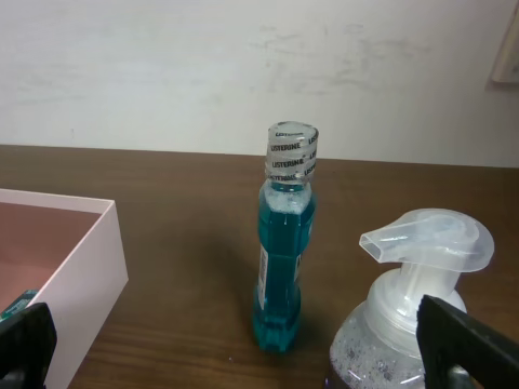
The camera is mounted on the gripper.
After a left-right flip of the image, is the small bottle at pixel (435,239) to the left or right of the blue mouthwash bottle at pixel (285,196)? -> left
If you ran a tape measure from the lens to each object, which of the small bottle at pixel (435,239) or the blue mouthwash bottle at pixel (285,196) would give the smaller reading? -> the small bottle
If the small bottle at pixel (435,239) tows the blue mouthwash bottle at pixel (285,196) behind it, which way is the pair heading in the image, right or left? -> right
To bring the camera into contact with one of the small bottle at pixel (435,239) or the blue mouthwash bottle at pixel (285,196), which needs more travel? -> the blue mouthwash bottle
